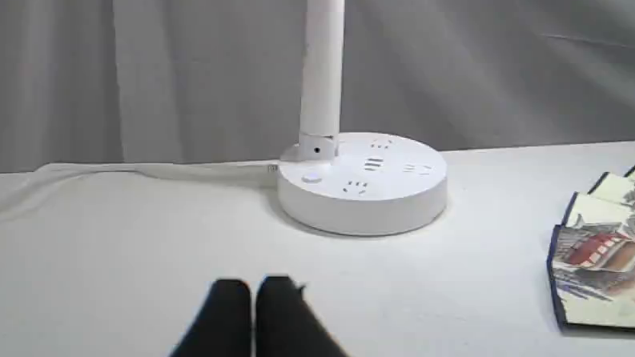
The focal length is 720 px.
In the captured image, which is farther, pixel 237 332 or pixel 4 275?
pixel 4 275

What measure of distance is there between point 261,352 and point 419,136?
1469 mm

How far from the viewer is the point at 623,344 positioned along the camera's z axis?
0.46 meters

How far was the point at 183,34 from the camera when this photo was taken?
1.38 meters

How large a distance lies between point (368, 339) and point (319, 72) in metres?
0.23

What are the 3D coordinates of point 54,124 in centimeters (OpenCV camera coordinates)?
(-52.9, -10.8, 140.7)

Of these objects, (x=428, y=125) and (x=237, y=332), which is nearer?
(x=237, y=332)

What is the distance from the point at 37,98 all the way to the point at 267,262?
1017 millimetres

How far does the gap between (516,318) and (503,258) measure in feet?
0.24

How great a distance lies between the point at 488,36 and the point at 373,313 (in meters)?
1.11

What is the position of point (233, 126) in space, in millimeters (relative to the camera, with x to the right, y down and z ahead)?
(-170, -106, 1447)

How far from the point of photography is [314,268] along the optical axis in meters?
0.54

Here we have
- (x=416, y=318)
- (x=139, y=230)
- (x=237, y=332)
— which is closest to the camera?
(x=237, y=332)

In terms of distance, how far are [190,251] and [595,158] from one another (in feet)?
1.29

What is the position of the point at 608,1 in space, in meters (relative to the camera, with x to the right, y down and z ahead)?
(0.569, -0.350, 1.488)

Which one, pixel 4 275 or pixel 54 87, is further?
pixel 54 87

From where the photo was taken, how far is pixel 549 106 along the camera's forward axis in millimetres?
1557

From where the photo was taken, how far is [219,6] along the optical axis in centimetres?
137.0

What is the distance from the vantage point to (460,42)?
1.49m

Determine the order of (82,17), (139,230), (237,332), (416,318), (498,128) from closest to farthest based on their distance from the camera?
(237,332), (416,318), (139,230), (82,17), (498,128)

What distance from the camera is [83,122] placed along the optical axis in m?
1.41

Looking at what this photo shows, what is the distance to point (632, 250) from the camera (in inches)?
21.47

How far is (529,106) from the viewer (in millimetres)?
1552
